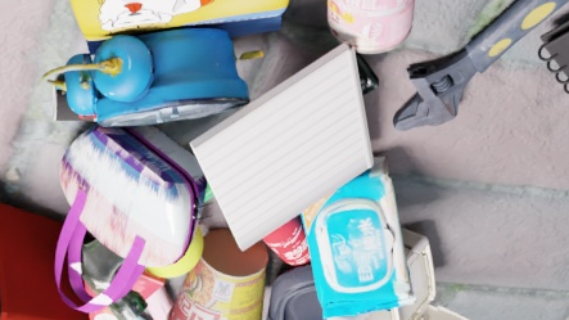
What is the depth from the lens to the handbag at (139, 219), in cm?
100.2
